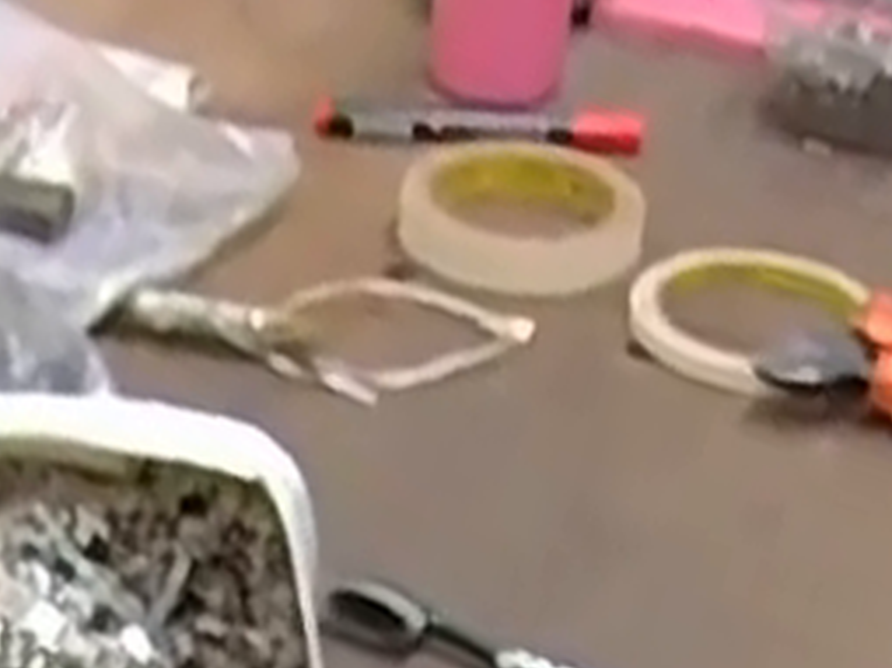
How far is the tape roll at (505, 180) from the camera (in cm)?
92.2
